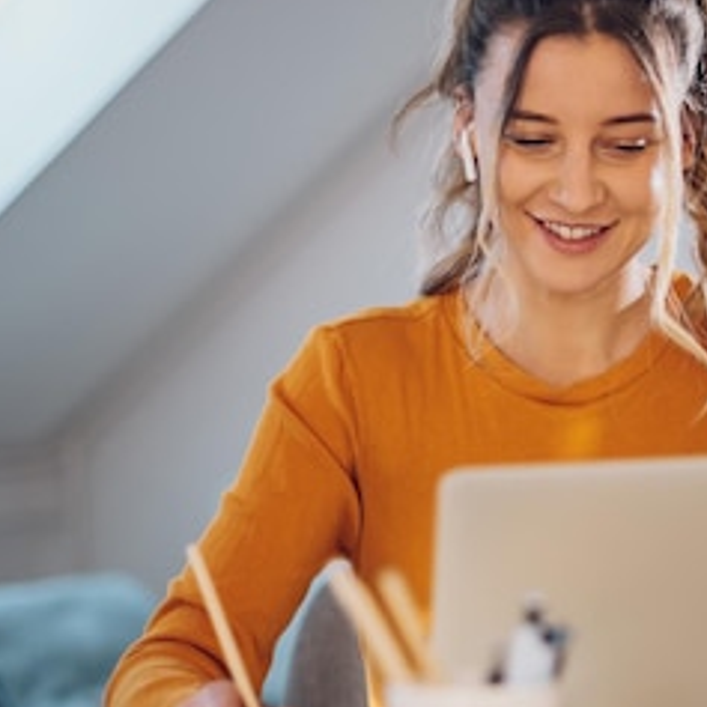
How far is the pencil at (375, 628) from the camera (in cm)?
114.0
